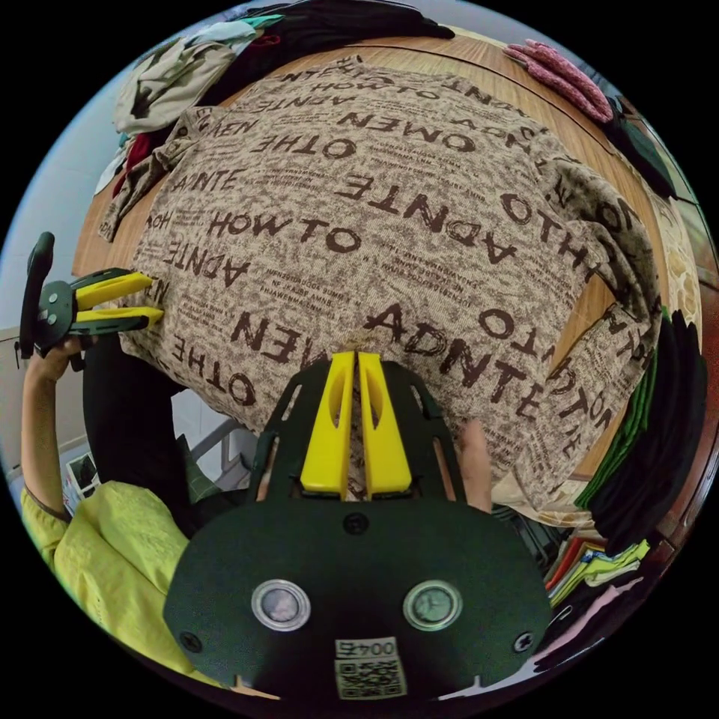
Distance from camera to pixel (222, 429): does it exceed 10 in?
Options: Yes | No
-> Yes
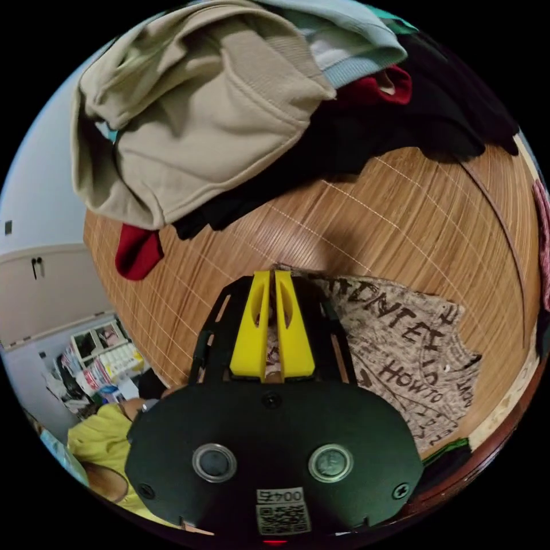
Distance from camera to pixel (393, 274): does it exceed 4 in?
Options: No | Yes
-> Yes
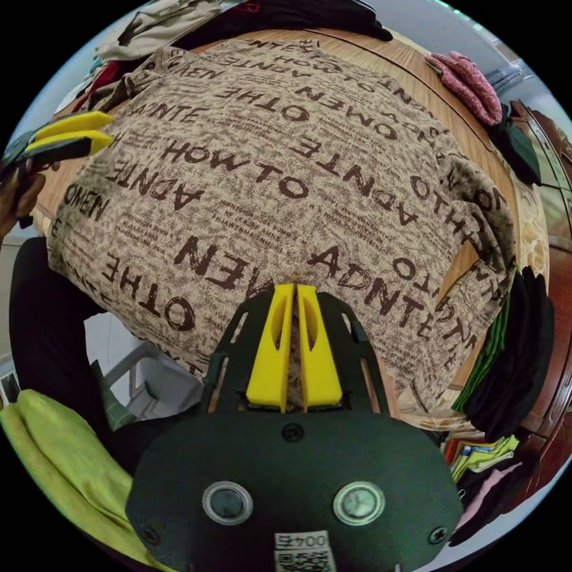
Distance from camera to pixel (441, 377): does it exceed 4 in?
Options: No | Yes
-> Yes
